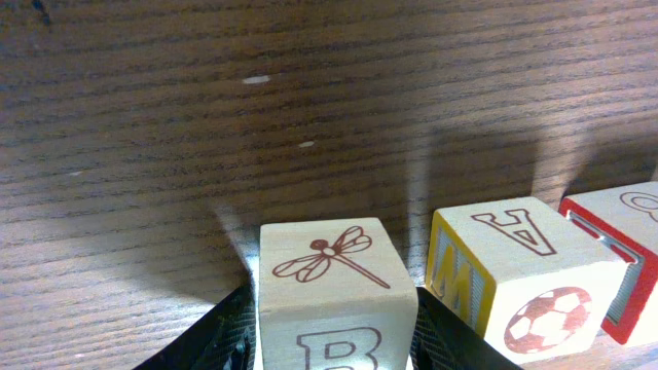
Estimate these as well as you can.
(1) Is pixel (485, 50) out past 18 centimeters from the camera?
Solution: No.
